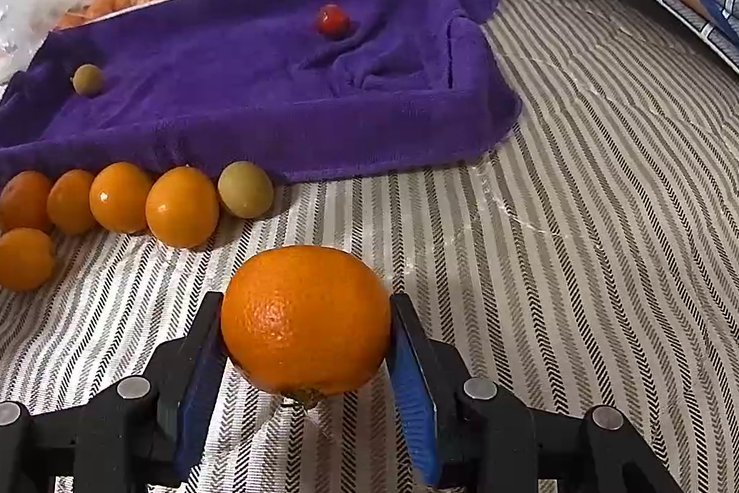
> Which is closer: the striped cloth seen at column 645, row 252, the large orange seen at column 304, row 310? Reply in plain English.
The large orange.
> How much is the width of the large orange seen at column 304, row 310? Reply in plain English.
Best guess: 4.2 cm.
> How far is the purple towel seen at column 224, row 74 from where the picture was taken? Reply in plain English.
Maybe 28.8 cm.
